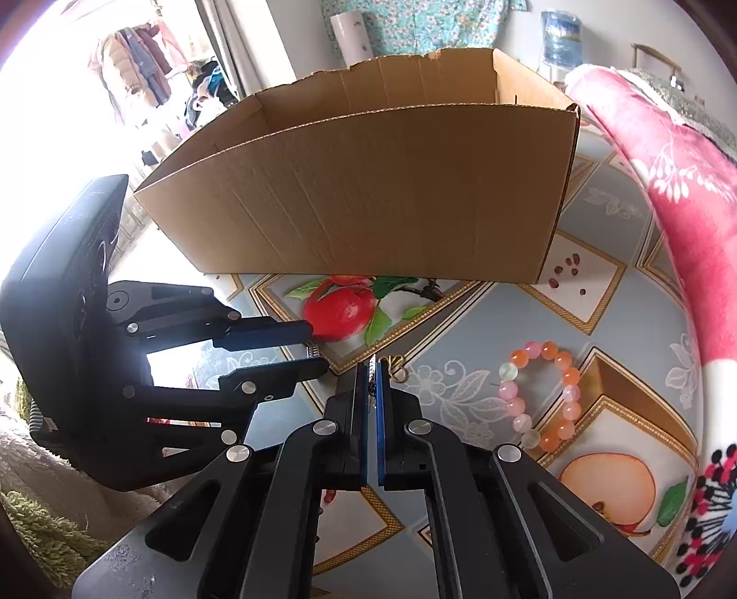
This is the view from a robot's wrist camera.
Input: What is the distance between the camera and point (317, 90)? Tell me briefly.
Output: Estimated at 0.257 meters.
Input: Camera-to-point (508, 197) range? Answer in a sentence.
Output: It's roughly 0.111 meters from the lens.
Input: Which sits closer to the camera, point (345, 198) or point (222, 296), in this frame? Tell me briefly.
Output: Looks like point (345, 198).
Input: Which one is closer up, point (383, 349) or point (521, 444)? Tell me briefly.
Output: Closer: point (521, 444)
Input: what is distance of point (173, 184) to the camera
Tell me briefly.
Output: About 0.140 meters from the camera.
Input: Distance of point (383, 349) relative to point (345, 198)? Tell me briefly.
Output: About 0.085 meters, straight-line.
